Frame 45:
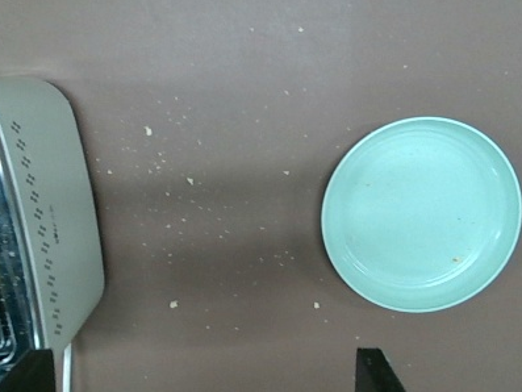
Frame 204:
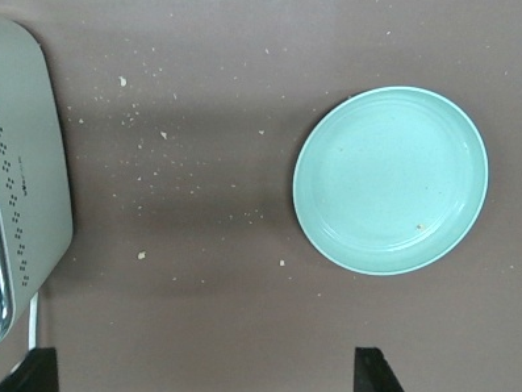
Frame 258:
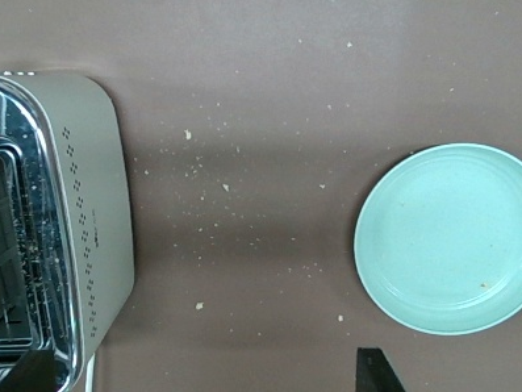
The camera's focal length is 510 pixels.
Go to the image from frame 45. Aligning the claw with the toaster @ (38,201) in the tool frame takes 14.1 cm left and 1.6 cm up.
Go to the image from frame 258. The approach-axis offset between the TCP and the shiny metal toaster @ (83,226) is 21.9 cm.
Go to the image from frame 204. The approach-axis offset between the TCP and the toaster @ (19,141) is 23.6 cm.
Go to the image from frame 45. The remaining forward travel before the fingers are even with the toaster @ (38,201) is 22.0 cm.
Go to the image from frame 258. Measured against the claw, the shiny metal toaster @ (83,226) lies left.
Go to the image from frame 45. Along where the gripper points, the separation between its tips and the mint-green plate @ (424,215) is 35.7 cm.
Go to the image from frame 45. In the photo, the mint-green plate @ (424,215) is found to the right of the gripper.
